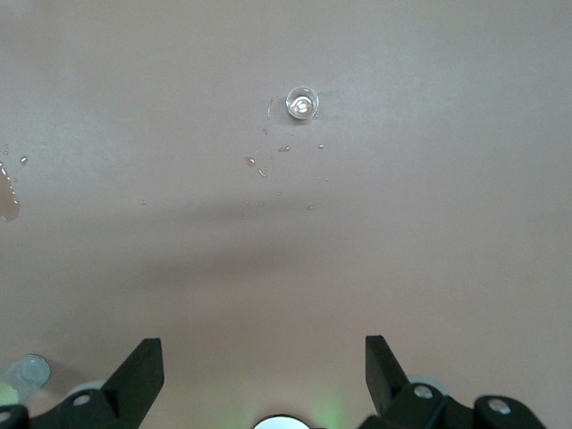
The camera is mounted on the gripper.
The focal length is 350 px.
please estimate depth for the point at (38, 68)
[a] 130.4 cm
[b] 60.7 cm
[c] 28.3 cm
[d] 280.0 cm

b

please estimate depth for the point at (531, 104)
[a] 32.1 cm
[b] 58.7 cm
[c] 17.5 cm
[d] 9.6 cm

b

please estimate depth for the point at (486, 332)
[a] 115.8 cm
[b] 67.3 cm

b

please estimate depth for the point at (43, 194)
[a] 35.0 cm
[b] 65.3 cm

b

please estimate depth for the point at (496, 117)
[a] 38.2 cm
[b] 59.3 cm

b

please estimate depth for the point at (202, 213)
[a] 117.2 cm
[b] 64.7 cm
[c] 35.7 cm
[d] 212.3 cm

b

